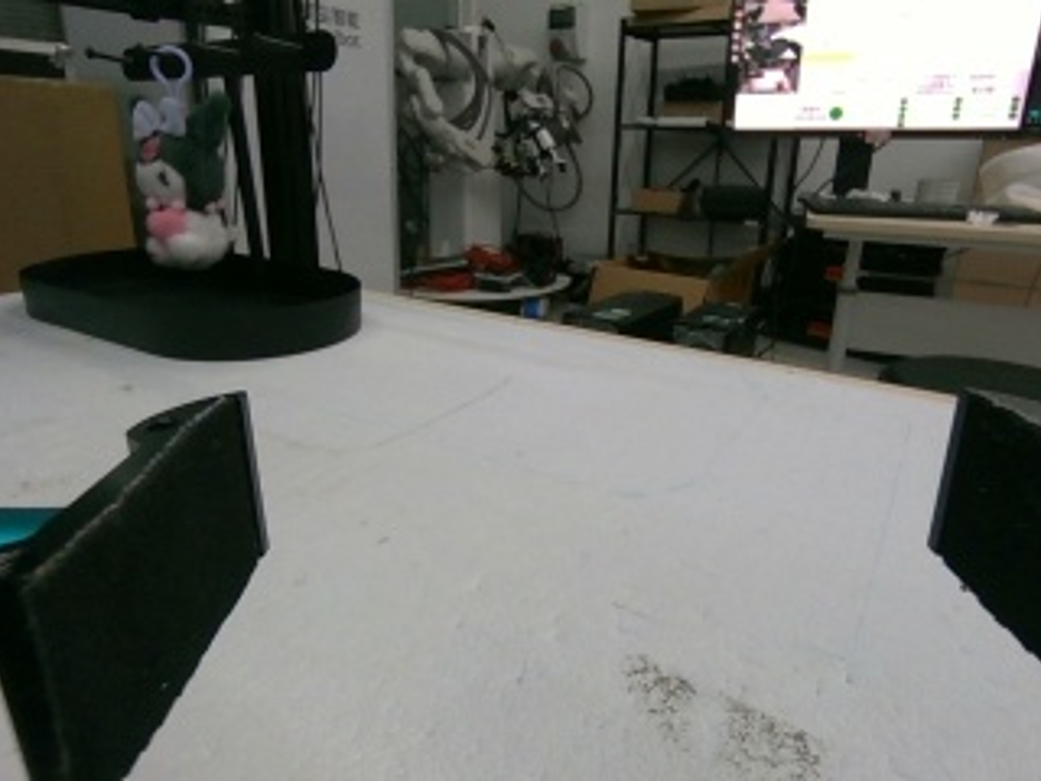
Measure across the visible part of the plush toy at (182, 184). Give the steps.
True size ≈ 11.5 cm
Edges: (182, 105), (182, 265)
Size in the image = 265 - 105 = 160 px
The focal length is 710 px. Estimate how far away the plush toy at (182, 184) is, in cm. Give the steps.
Depth = focal length * true size / size in the image = 710 * 11.5 / 160 = 51.0 cm
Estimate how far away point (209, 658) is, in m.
0.188
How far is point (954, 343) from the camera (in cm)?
162.6
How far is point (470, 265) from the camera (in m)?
3.142
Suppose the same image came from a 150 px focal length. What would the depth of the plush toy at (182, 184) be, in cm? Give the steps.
Depth = focal length * true size / size in the image = 150 * 11.5 / 160 = 10.8 cm
